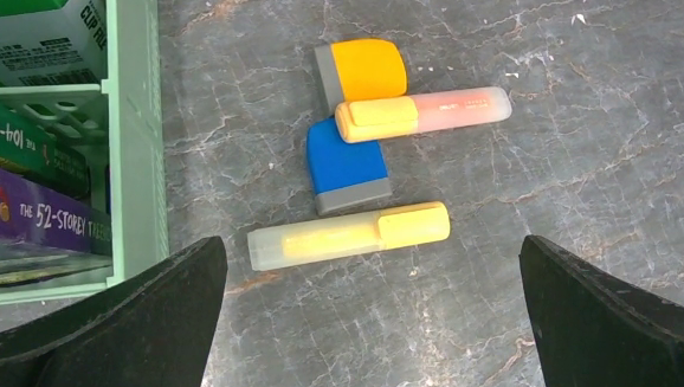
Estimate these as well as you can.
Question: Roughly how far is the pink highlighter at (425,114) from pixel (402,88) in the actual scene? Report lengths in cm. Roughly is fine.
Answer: 2 centimetres

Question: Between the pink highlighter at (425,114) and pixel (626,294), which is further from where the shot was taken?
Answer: the pink highlighter at (425,114)

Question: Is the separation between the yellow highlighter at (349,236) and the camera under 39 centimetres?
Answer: yes

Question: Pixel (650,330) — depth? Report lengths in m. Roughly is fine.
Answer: 0.08 metres

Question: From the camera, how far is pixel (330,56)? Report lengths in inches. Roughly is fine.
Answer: 12 inches

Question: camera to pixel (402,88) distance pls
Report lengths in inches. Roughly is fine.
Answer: 12 inches

